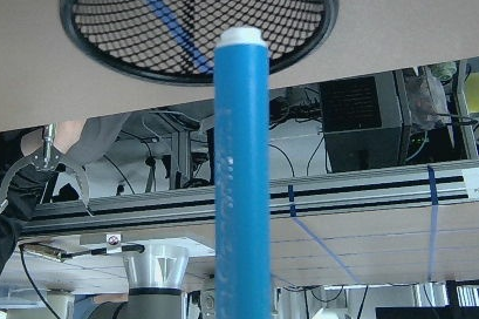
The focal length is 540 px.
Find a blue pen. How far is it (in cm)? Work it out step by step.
Location: (243, 211)
Opposite edges: (214, 201), (269, 200)
Size in the image = √((269 − 214)² + (201 − 200)²) = 55 px
Physical size ≈ 1.4 cm
Depth = focal length × physical size ÷ size in the image = 540 × 1.4 ÷ 55 = 13.7 cm
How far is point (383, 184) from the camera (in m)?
0.989
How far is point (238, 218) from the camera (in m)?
0.132
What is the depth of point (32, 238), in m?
1.208
